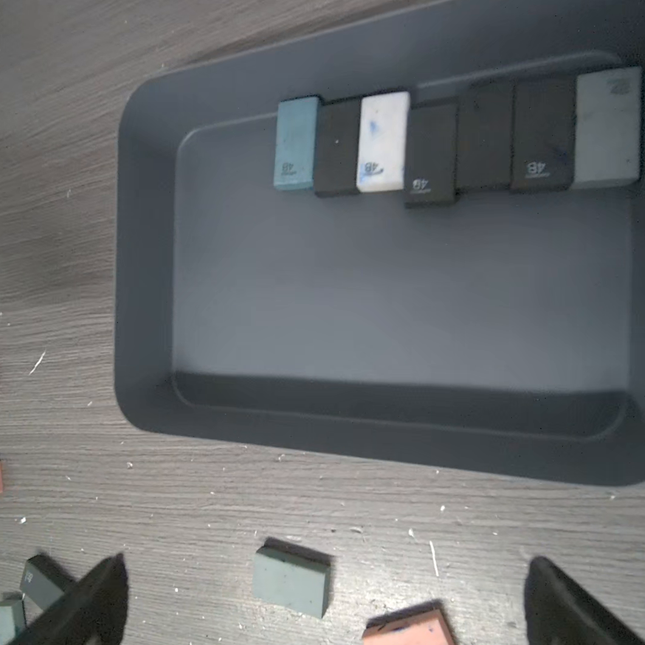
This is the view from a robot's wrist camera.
Distance from the end of the fingers to the grey eraser at (x=290, y=579), please.
Answer: 0.157 meters
